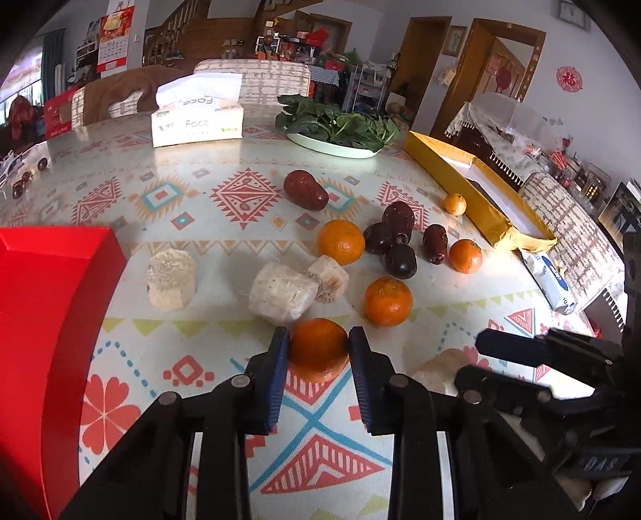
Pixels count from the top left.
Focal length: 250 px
[request] Pick the nearer of the point at (508, 220) and the point at (306, 430). Answer in JSON.
[reply] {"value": "point at (306, 430)"}
[request] What's the 3D distance the point at (306, 430) to the point at (508, 220) in cm? Answer in JSON.
[reply] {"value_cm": 33.0}
[request] Is it the case that the point at (412, 107) lies farther from the camera than the point at (505, 212)? Answer in JSON.
[reply] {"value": true}
[request] Farther one, the point at (389, 98) or the point at (278, 127)? Answer in JSON.
[reply] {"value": "point at (389, 98)"}
[request] Judging from the image, how far is the point at (389, 98) from the point at (278, 127) in cm? Answer in JSON.
[reply] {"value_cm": 372.3}
[request] Now find how far the point at (505, 212) is from the point at (412, 107). Give it in cm. Answer in JSON.
[reply] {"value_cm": 325.1}
[request] Quick one: depth of the point at (316, 277) in cm? Answer in JSON.
[reply] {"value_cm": 14.4}
